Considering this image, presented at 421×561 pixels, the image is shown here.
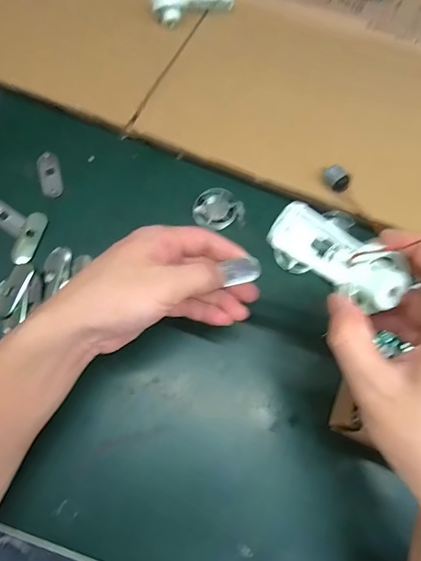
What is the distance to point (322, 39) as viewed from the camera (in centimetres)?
47.4

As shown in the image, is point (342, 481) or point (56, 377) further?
point (342, 481)

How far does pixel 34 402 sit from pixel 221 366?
0.144 meters

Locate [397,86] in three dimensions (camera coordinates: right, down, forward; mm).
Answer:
(224, -233, 476)

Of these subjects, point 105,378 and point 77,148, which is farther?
point 77,148

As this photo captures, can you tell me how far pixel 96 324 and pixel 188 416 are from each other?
0.129 metres

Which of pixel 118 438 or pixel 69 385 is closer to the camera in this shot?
pixel 69 385

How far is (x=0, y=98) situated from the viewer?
413 mm

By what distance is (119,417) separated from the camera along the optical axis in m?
0.316

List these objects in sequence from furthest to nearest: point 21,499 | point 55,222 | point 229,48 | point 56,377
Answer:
point 229,48 → point 55,222 → point 21,499 → point 56,377

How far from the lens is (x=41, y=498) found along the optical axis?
290 mm

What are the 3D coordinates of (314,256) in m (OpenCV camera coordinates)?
(0.059, -0.013, 0.226)

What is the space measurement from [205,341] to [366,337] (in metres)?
0.153

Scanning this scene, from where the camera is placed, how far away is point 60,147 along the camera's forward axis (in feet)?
1.296

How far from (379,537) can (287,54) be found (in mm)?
490

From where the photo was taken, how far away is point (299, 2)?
479mm

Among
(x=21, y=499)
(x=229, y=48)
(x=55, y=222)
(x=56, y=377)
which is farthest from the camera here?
(x=229, y=48)

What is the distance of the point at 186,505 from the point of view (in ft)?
1.006

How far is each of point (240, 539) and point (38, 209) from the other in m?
0.324

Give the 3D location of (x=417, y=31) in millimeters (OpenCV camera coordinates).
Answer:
(247, -298, 472)

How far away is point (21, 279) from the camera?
0.340 meters

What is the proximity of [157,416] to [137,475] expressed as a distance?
4.4cm

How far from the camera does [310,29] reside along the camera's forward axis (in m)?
0.474
